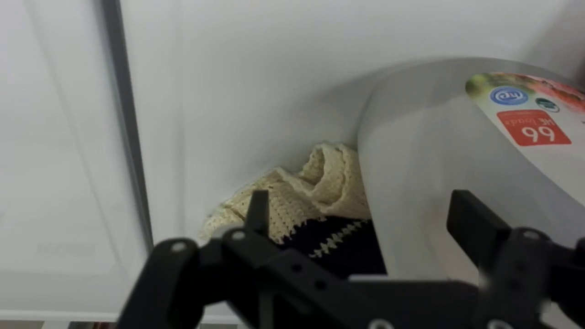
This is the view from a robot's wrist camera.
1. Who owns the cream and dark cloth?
The photo can't show who owns it.
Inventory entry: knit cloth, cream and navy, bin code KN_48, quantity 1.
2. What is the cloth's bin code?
The bin code is KN_48.
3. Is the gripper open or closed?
The gripper is open, with its two black fingers spread apart.
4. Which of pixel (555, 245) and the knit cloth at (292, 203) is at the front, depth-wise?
pixel (555, 245)
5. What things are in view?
A cream and dark knit cloth, a pale rounded object with a colourful label, white panels, and a black gripper.
